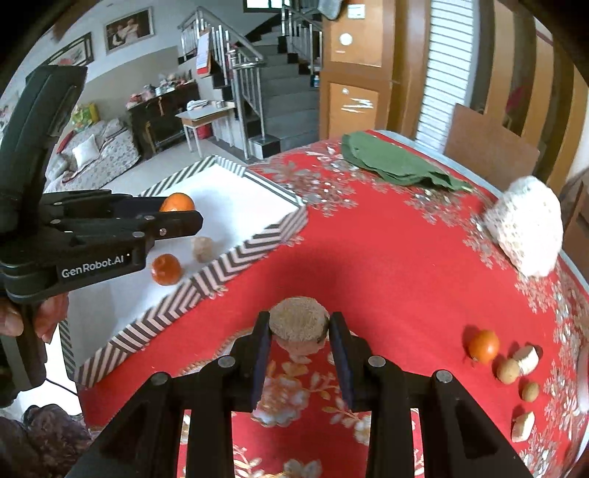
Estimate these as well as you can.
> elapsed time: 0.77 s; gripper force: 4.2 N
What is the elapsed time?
0.77 s
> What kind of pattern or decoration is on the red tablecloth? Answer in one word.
Floral
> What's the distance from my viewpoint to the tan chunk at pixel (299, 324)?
It's 11 cm away.
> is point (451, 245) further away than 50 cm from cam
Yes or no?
no
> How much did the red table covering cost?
The photo doesn't show a price, so I can't tell what it cost.
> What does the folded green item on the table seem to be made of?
Cloth or fabric
